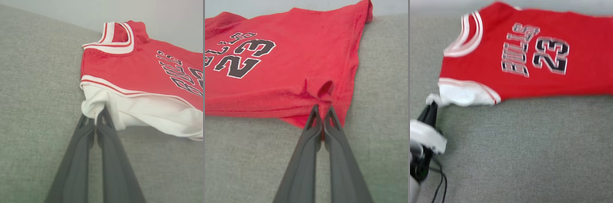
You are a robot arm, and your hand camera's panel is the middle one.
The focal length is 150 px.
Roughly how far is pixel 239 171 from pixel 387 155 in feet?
0.409

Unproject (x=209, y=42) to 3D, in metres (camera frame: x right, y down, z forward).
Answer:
(-0.211, -0.129, 0.327)

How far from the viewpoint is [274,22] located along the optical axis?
0.298 metres

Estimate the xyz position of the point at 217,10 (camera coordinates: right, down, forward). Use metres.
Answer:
(-0.292, -0.298, 0.482)

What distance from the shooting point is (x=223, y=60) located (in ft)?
0.819

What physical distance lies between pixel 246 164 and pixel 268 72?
11.4 centimetres

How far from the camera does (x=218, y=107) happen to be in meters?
0.173

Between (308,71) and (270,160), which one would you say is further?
(308,71)

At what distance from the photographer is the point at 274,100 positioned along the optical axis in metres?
0.151

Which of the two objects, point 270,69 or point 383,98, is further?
point 270,69

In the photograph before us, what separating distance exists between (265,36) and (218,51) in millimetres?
95

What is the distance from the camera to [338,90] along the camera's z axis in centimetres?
14.0

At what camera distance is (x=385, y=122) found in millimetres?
118

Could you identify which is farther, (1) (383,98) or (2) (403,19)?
(2) (403,19)

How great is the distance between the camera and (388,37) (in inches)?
7.21

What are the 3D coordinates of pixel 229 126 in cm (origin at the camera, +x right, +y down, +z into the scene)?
(-8.2, 2.6, 16.2)

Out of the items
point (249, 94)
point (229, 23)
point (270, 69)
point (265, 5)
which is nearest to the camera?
point (249, 94)

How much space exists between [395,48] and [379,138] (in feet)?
0.404

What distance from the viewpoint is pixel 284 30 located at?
0.265 meters

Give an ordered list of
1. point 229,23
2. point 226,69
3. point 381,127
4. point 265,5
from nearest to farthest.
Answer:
point 381,127
point 226,69
point 229,23
point 265,5

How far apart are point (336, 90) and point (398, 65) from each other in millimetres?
79

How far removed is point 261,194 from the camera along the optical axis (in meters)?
0.114

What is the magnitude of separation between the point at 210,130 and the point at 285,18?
0.241 meters
